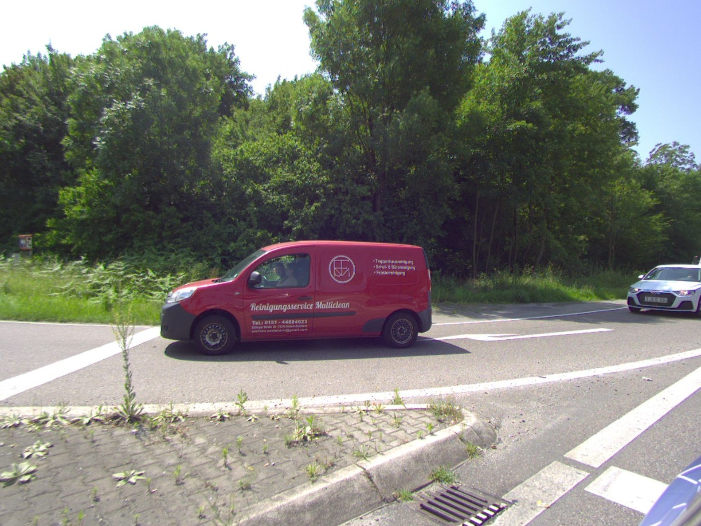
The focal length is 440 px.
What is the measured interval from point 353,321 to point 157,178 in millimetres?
13058

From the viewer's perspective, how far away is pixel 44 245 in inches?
699

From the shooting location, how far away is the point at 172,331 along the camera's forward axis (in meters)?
6.61

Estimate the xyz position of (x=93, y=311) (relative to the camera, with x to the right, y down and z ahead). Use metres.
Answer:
(-5.97, 1.08, 10.07)

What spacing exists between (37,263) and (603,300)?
2128cm

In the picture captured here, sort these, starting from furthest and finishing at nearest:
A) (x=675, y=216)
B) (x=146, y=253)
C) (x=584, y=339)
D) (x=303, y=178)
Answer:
(x=675, y=216), (x=303, y=178), (x=146, y=253), (x=584, y=339)

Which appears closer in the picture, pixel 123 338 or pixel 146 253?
pixel 123 338

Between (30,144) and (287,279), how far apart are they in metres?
21.5

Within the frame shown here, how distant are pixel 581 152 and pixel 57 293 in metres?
30.2

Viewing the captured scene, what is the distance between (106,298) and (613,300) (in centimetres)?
1694

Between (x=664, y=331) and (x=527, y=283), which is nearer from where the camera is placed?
(x=664, y=331)

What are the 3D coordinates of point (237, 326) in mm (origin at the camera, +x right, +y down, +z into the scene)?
(-1721, 928, 6672)

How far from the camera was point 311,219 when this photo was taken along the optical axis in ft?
50.4

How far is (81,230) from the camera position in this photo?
52.6 ft

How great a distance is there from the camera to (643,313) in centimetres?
1256

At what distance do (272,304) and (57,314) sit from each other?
603cm

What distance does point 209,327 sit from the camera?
6579 mm

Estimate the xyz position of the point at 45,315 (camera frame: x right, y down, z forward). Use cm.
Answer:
(-679, 113, 961)

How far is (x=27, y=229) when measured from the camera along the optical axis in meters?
20.7

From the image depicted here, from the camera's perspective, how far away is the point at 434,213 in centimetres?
1820

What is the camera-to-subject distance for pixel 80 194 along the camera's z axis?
16944mm

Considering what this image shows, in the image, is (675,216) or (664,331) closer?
(664,331)

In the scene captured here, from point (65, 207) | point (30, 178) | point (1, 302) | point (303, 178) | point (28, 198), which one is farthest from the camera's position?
point (30, 178)
